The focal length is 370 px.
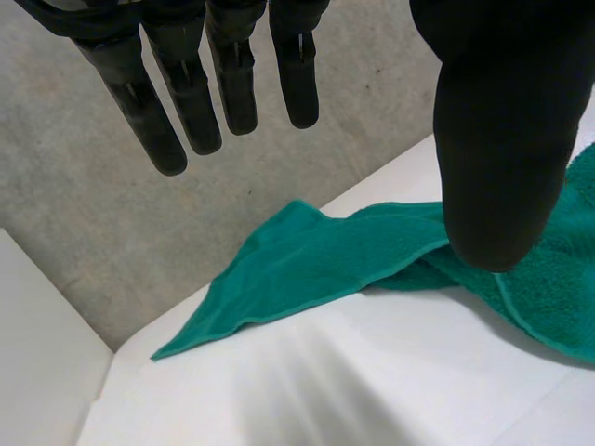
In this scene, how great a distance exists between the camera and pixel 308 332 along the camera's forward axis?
1.174ft

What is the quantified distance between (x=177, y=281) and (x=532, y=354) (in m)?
0.57

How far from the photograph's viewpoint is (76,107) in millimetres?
574

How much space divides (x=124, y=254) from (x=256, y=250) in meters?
0.23

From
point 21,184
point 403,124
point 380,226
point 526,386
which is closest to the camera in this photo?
point 526,386

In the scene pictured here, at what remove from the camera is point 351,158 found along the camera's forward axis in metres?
0.73

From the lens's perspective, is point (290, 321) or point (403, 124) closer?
point (290, 321)

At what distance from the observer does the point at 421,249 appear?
321 mm

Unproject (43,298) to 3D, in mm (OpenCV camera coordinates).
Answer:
(-382, 109, 541)

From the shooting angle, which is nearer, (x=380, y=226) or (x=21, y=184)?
(x=380, y=226)

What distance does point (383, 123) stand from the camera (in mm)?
739

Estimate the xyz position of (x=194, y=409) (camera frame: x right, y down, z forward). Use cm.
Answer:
(-9.9, 17.5, 34.7)

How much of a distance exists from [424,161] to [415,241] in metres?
0.35

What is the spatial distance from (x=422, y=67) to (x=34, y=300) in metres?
0.80

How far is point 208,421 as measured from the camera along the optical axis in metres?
0.32

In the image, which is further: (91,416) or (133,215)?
(133,215)

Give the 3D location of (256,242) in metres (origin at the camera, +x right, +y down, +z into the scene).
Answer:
(-0.073, 0.028, 0.633)

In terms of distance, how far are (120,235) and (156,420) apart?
0.35 m

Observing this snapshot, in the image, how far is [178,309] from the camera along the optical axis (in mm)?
642

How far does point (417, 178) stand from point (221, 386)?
42.2 centimetres

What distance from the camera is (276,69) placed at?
0.66m

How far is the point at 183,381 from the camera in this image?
0.40m

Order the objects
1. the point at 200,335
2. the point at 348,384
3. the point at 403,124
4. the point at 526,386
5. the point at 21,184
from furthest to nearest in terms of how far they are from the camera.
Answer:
the point at 403,124, the point at 21,184, the point at 200,335, the point at 348,384, the point at 526,386
